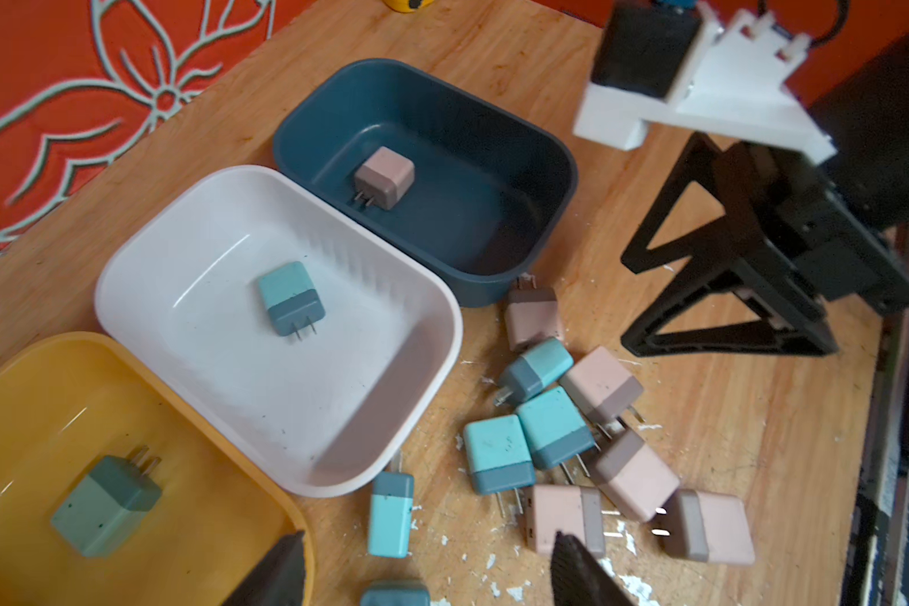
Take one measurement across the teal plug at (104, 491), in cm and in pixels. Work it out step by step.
Physical size ≈ 4.5 cm
Edges: (86, 475), (139, 523)
Apparent size = sqrt((139 - 86)^2 + (523 - 475)^2) = 72 px
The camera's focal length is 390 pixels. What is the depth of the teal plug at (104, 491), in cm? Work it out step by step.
Distance from the camera = focal length * physical size / apparent size = 390 * 4.5 / 72 = 24.4 cm
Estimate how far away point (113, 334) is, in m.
0.256
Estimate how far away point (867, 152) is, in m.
0.139
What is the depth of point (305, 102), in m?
0.346
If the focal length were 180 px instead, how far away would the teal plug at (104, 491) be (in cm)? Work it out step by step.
Distance from the camera = focal length * physical size / apparent size = 180 * 4.5 / 72 = 11.2 cm
